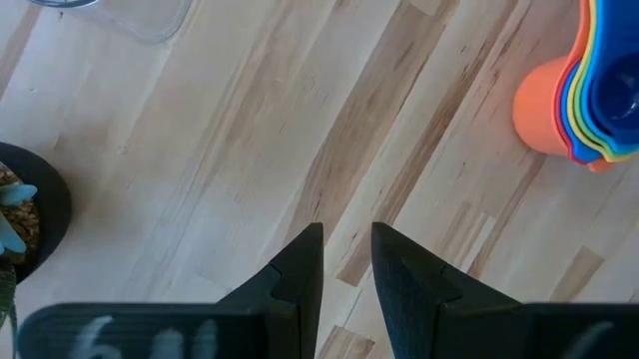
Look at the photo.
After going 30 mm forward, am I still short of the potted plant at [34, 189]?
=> yes
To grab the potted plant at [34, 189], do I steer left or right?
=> I'd say left.
